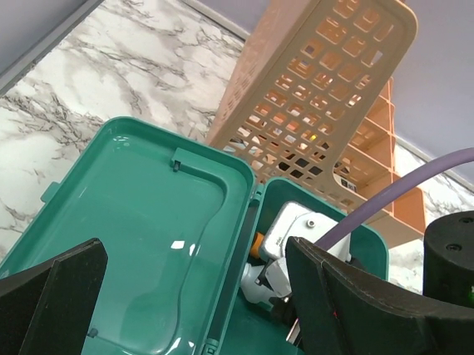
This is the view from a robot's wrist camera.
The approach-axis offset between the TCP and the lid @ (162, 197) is 4.7 inches.
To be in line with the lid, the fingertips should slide 1.5 inches left.
